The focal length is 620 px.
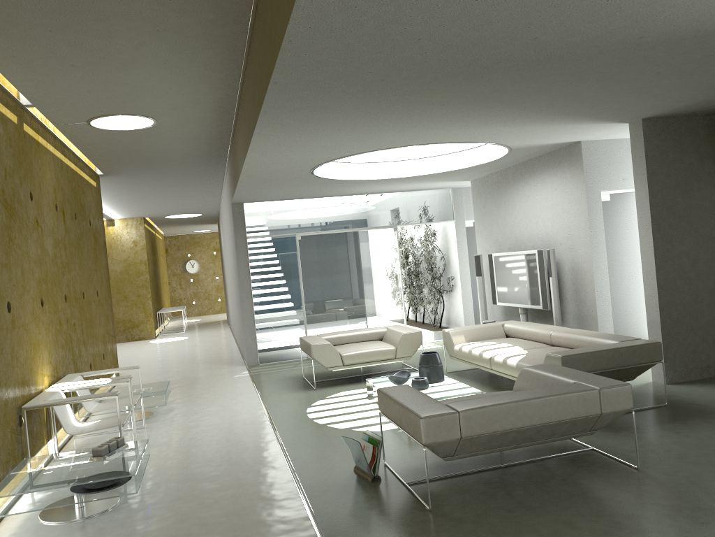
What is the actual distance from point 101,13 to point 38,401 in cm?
304

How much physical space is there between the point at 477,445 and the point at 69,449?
4169 mm

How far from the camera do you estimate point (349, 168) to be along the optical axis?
8661 mm

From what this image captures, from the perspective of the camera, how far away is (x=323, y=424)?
6.01 m

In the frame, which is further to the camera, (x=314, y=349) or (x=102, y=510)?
(x=314, y=349)

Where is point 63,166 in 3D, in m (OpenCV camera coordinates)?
(-3.51, -1.22, 7.39)

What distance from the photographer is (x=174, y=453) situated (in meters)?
5.52

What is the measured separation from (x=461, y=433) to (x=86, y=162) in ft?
23.9

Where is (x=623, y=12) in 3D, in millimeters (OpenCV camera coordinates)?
(1390, -1335, 3231)

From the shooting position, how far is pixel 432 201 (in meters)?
11.0

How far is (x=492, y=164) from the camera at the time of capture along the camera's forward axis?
859 centimetres

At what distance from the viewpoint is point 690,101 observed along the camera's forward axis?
562 cm

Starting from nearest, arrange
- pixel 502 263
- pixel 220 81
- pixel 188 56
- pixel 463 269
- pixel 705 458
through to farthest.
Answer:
pixel 705 458 → pixel 188 56 → pixel 220 81 → pixel 502 263 → pixel 463 269

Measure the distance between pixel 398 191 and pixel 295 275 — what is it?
2.33m

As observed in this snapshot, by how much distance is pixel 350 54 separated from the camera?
3.47m

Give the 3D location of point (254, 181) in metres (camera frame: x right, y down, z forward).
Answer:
(-1.33, -1.12, 7.99)

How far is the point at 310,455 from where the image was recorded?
200 inches

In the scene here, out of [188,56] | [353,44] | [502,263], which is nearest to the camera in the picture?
[353,44]

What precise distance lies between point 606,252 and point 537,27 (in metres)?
4.59

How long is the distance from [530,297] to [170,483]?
5.35 metres

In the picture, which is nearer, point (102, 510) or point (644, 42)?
point (644, 42)

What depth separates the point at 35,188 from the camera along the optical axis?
6.00 m
